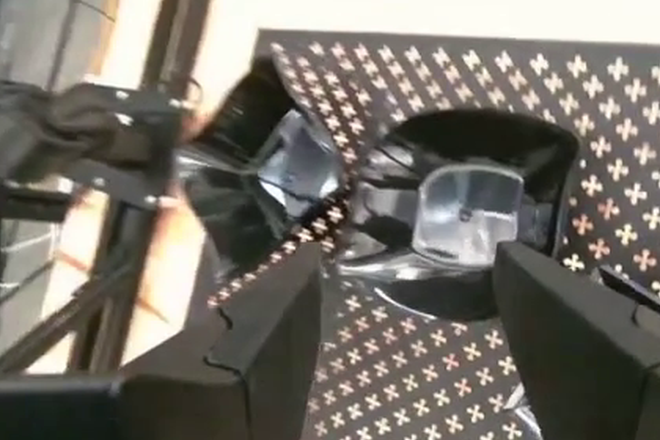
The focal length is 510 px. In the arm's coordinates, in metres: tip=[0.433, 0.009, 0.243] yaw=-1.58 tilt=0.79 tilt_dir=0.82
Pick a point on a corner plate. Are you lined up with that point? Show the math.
Corner plate: pixel (256, 173)
Going straight down, the gripper lands at: (567, 253)
Offset right in the picture ~ -0.167 m
Offset up in the picture ~ 0.044 m
Picture right, in the arm's axes = (cos(yaw), sin(yaw)) = (cos(-1.58), sin(-1.58)) = (-0.009, -1.000)
Picture up, in the arm's axes = (-sin(yaw), cos(yaw)) = (1.000, -0.009)
Move = offset right * picture right + offset up * picture up = -0.167 * (-0.009, -1.000) + 0.044 * (1.000, -0.009) = (0.046, 0.167) m
New position = tip + move = (0.433, 0.009) + (0.046, 0.167) = (0.479, 0.176) m
Distance to move = sqrt(0.046**2 + 0.167**2) = 0.173 m
Lined up (within 0.02 m)? 0.173 >= 0.02, so no
